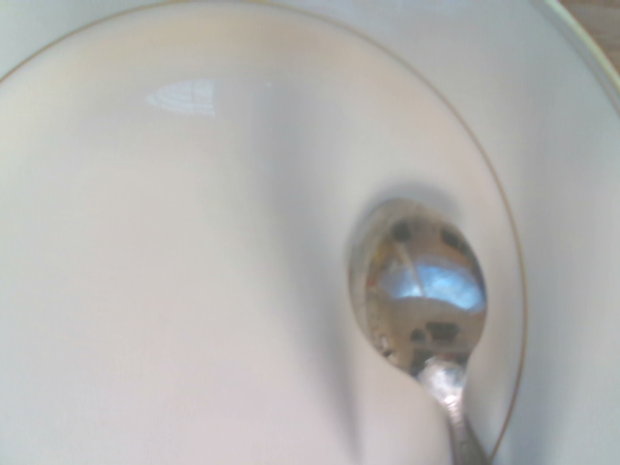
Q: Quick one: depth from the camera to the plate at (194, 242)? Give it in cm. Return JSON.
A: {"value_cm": 17.8}
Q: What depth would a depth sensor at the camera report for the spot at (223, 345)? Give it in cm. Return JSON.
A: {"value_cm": 17.5}
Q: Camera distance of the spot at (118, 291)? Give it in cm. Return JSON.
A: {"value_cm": 17.5}
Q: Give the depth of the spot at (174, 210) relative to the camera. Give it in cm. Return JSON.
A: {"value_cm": 17.8}
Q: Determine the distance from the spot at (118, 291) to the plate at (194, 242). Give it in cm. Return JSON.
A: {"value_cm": 2.6}
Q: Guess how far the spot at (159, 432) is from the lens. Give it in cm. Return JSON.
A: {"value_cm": 17.1}
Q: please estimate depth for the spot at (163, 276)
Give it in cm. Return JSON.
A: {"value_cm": 17.6}
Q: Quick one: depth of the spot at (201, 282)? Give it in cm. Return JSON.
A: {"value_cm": 17.7}
